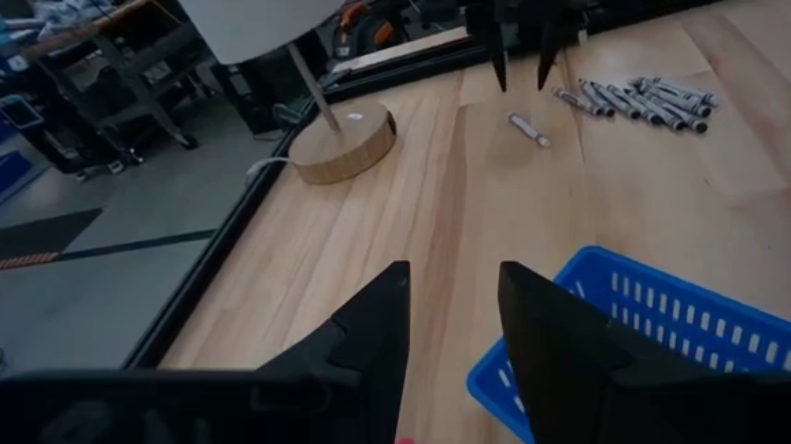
To be in line with the grey crayon @ 561,93, the fingertips should slide 14.5 cm to the right.
Along the gripper's pointing direction, the grey crayon @ 561,93 lies ahead of the fingertips by 41.8 cm.
In the end effector frame, the vertical misalignment between the approach axis and the grey crayon @ 561,93 is 0.5 cm up.
